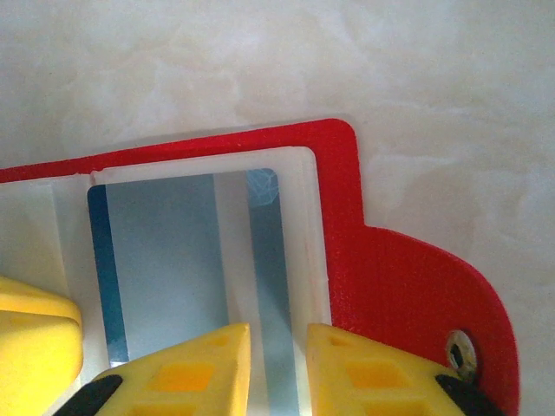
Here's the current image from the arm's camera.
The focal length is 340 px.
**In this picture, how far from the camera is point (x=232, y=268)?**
9.7 cm

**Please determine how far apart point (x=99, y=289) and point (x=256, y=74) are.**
8.2 cm

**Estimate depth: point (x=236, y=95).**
9.7 cm

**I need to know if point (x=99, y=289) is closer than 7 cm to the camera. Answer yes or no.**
no

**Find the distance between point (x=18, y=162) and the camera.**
11.7 cm

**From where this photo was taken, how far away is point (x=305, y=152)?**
9.3 cm

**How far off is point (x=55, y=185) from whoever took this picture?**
11.0 cm

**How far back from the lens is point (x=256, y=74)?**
9.5 cm

